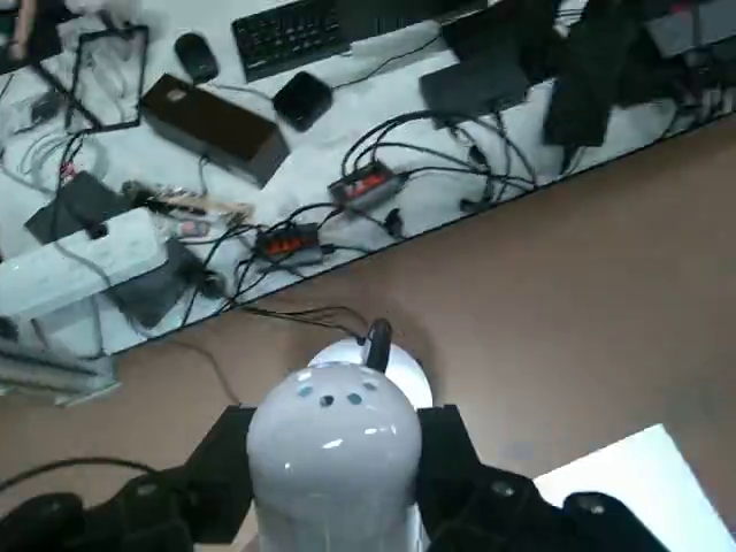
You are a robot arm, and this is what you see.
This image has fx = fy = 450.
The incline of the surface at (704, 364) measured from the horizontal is 0 deg.
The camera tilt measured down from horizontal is 69 deg.
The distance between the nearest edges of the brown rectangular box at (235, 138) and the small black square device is 1.3 inches.
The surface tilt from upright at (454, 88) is 86 deg.
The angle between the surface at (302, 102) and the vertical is 87 deg.
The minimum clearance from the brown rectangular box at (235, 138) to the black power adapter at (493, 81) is 8.6 inches.
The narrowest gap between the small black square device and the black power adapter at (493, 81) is 5.3 inches.
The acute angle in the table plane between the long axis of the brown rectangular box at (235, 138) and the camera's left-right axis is 31 deg.
